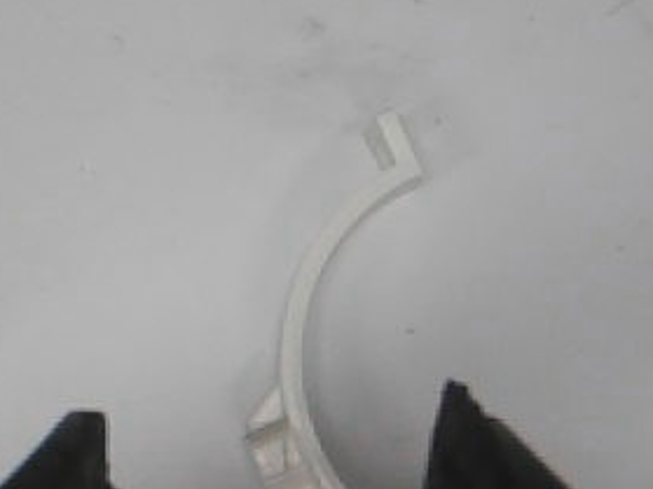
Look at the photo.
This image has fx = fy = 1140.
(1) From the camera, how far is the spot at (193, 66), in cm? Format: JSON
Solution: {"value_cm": 32.9}
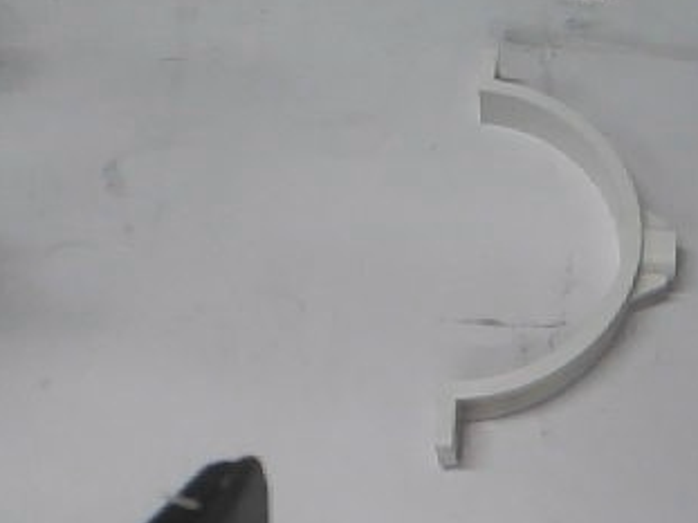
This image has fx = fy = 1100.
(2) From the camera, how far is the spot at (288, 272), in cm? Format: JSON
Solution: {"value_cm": 39.0}
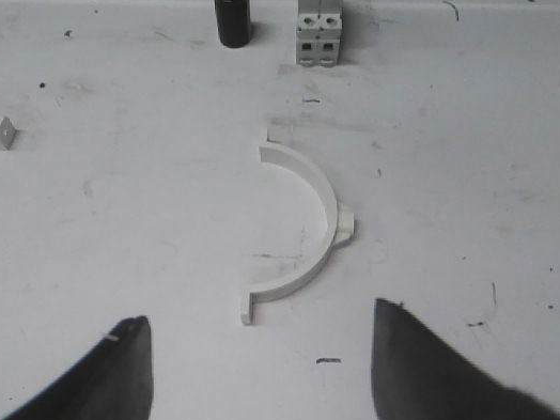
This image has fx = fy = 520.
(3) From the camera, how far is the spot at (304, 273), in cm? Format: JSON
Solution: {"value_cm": 35.1}
